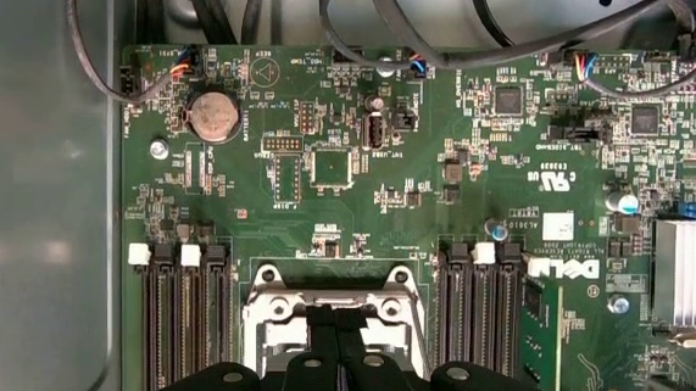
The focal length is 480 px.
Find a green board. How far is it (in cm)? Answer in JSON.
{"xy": [469, 151], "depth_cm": 20.2}
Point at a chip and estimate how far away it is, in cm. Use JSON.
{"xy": [510, 95], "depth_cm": 20.1}
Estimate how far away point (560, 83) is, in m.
0.202
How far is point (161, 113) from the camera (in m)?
0.203
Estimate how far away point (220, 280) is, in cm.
19.9
